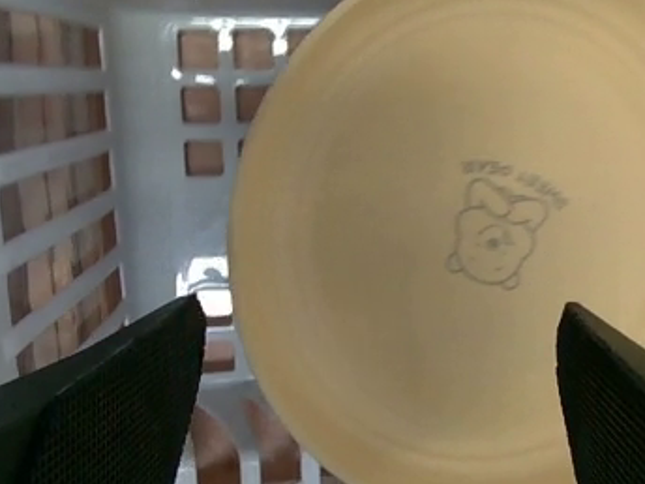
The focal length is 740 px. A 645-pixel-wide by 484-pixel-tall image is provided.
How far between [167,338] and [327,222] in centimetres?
12.0

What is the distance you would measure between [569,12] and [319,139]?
0.10 m

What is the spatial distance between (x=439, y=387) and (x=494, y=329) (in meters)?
0.03

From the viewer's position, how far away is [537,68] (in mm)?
250

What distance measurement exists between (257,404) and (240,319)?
10.5cm

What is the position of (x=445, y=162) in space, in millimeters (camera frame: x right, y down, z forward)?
(43, -28, 253)

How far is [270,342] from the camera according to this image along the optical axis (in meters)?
0.24

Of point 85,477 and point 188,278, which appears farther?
point 188,278

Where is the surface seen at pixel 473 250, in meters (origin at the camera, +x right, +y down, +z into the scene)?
(0.055, 0.003, 0.262)

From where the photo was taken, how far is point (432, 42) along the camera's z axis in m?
0.24

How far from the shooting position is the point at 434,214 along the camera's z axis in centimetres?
25.6

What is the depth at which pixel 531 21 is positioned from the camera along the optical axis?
0.24 meters

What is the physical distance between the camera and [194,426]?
332 mm

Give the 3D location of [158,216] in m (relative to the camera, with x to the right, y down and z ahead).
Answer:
(-0.067, -0.011, 0.311)

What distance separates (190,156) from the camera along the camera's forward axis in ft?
1.02

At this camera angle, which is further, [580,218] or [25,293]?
[580,218]

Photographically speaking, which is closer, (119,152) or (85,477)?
(85,477)

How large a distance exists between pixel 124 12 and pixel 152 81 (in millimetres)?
28

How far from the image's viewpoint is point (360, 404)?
0.26m

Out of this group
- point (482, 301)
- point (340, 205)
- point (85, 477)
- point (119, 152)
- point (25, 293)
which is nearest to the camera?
point (85, 477)

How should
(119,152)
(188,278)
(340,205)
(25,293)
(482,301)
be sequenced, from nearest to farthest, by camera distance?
(25,293) → (340,205) → (482,301) → (119,152) → (188,278)

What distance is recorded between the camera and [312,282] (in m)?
0.25
